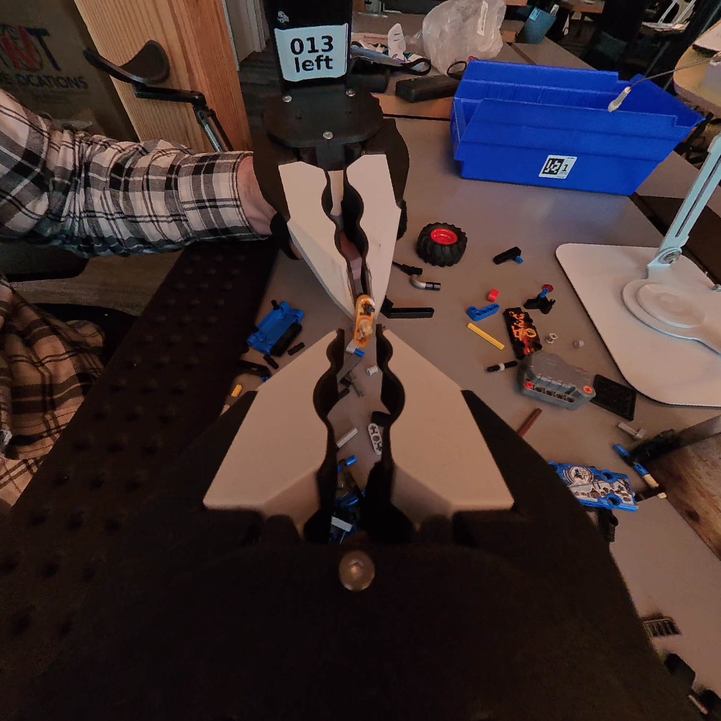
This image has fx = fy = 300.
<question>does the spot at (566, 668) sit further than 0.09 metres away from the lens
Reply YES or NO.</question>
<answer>NO.</answer>
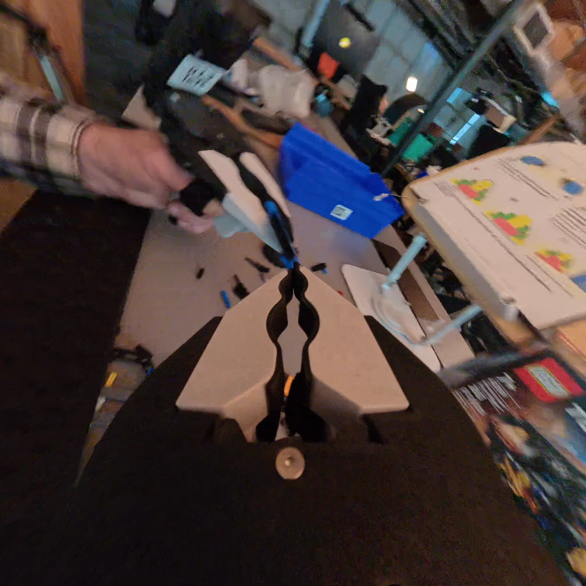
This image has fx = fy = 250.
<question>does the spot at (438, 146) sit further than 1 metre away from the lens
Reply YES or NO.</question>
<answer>YES.</answer>
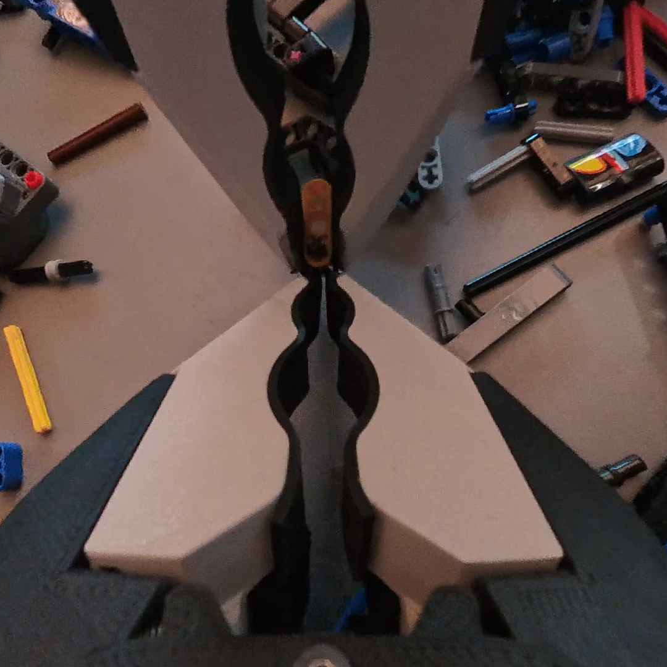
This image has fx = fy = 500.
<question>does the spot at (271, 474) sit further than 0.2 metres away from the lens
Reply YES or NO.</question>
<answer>NO.</answer>
